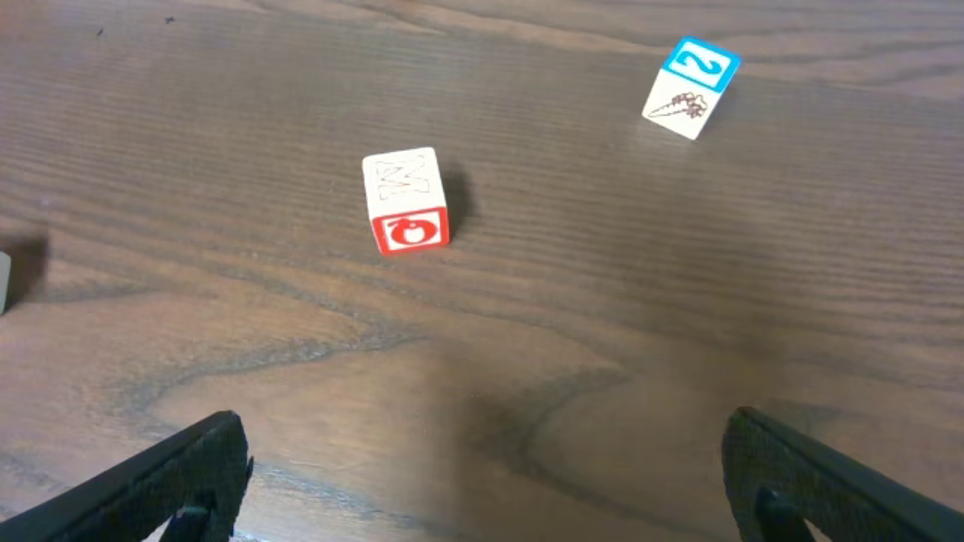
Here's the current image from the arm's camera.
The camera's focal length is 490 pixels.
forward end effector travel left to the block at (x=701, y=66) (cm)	17.1
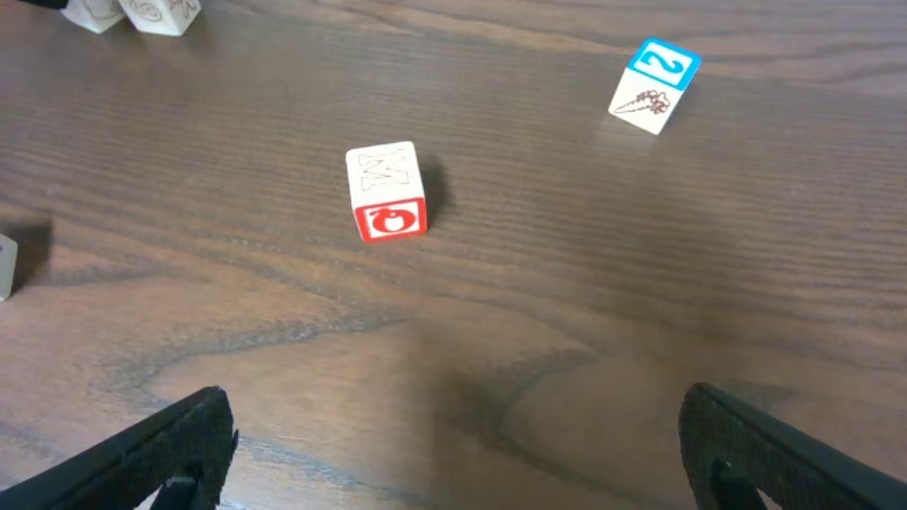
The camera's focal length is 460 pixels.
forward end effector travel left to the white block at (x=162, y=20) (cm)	23.0
